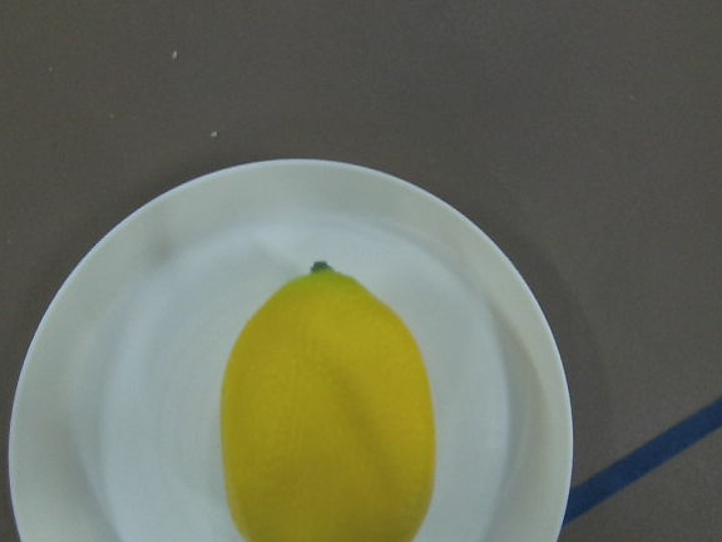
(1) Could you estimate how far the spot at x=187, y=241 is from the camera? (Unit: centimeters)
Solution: 20.1 centimeters or so.
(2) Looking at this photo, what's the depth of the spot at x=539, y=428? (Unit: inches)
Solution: I'd say 8.0 inches.
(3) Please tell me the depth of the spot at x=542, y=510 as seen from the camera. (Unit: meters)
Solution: Looks like 0.198 meters.
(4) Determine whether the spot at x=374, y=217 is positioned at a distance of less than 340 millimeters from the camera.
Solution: Yep
